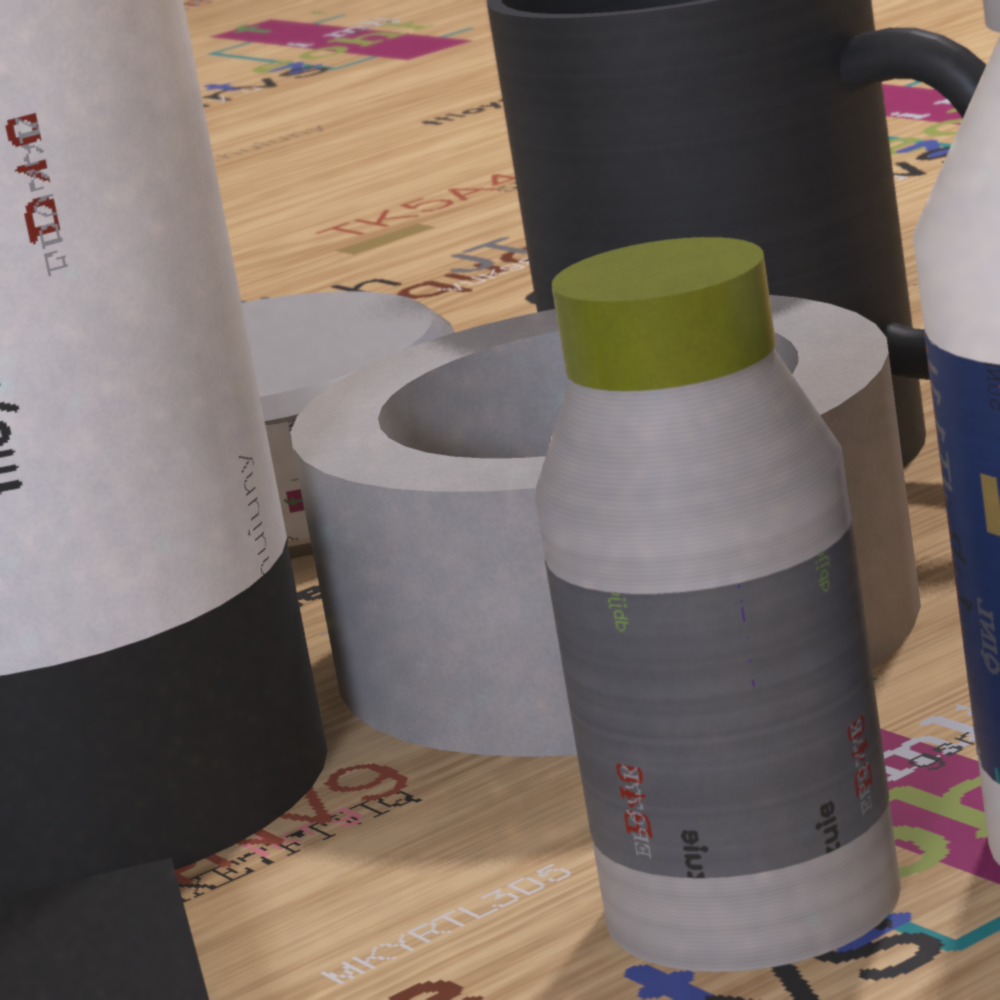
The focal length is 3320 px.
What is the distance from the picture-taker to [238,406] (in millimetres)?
542

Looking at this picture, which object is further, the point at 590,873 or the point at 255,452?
the point at 255,452

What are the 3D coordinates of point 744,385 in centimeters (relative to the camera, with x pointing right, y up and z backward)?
(3.4, 1.6, -45.8)

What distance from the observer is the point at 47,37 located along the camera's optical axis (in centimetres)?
50.1

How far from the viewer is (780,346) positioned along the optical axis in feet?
1.983

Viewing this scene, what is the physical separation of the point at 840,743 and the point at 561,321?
0.072 m

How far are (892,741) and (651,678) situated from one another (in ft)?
0.302

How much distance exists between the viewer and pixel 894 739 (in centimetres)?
54.4

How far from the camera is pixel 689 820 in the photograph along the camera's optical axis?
18.47 inches

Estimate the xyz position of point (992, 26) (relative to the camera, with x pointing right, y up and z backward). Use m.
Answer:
(0.068, 0.065, -0.456)

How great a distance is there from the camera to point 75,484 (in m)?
0.518

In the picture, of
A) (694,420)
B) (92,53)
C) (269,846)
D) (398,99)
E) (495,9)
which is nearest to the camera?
(694,420)

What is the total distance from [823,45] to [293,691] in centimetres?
17.2

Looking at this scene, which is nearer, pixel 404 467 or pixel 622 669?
pixel 622 669

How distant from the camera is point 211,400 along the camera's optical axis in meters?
0.534

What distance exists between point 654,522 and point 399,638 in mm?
121

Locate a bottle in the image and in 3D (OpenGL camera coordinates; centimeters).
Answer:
(710, 620), at (2.9, -1.7, -45.8)

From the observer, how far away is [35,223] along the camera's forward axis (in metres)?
0.506
